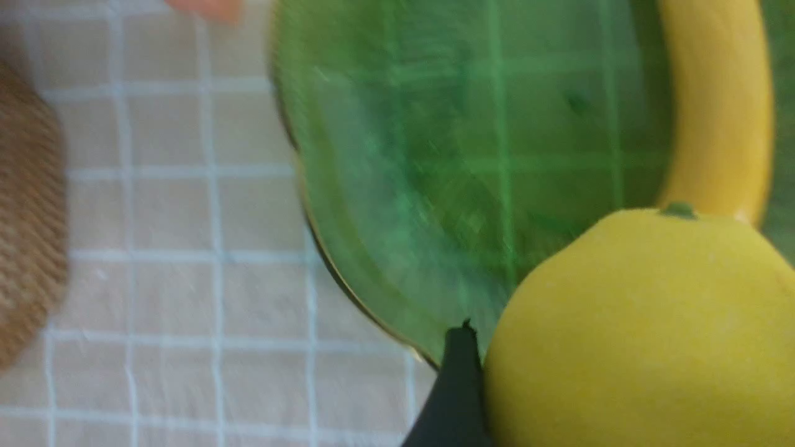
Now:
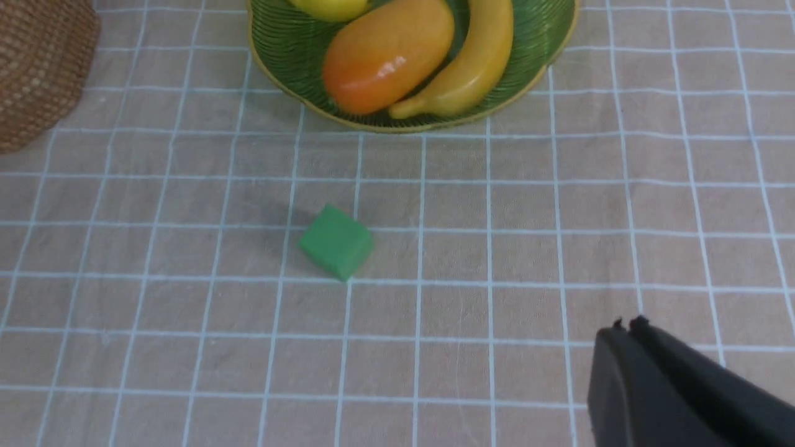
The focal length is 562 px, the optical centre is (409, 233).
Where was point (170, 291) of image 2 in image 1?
out of view
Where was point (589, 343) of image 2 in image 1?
out of view
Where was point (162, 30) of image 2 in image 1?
[161, 148]
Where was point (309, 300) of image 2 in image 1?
out of view
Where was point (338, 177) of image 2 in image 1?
hidden
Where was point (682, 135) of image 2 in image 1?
out of view
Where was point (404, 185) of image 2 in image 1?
hidden
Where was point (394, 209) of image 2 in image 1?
out of view
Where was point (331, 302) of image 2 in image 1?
out of view
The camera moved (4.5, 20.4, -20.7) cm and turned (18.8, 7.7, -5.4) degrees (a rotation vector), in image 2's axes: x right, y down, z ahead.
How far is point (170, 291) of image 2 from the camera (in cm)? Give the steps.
Same point in image 1: out of view, so can't triangulate
Depth ≈ 39.2 cm
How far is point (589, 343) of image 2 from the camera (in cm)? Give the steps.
Same point in image 1: out of view, so can't triangulate
Depth ≈ 35.9 cm
